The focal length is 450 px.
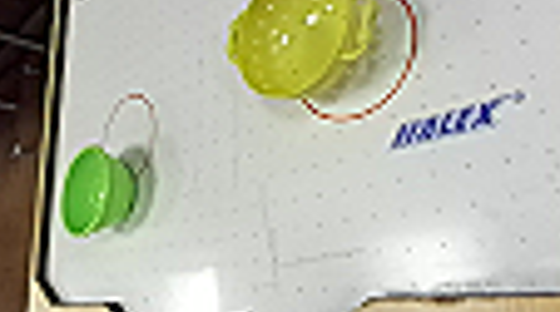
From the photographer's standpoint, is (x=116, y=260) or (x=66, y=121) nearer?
(x=116, y=260)

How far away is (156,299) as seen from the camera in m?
0.519

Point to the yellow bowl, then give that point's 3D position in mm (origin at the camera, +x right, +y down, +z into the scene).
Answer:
[294, 27], at (14, -120, 414)

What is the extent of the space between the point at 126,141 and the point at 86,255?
16.6 centimetres

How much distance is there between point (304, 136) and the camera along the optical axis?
16.01 inches

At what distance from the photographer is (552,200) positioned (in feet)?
0.845

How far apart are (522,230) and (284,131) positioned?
0.743ft

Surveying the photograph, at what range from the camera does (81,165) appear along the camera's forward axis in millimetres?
596

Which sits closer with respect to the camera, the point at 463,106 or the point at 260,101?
the point at 463,106

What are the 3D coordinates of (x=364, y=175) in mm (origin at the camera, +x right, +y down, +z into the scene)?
(68, 16, 355)

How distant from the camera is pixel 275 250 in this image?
0.409m

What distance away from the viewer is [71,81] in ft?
2.512

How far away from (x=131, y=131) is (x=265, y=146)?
0.254m

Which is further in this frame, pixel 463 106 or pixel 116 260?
pixel 116 260

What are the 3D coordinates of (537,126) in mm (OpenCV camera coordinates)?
(163, -19, 270)

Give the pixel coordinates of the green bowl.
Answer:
(96, 190)

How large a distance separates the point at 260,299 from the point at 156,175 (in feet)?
0.741

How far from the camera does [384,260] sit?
1.084 feet

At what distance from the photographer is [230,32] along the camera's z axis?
16.50 inches
